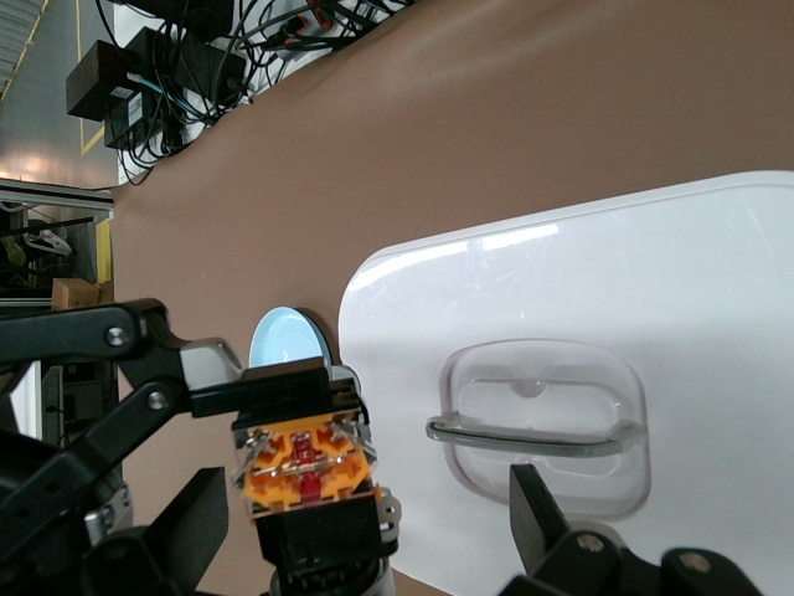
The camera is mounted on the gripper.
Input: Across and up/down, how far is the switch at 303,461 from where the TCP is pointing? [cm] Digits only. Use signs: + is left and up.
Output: 2.0, 0.9
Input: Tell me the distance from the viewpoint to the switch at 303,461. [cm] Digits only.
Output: 15.4
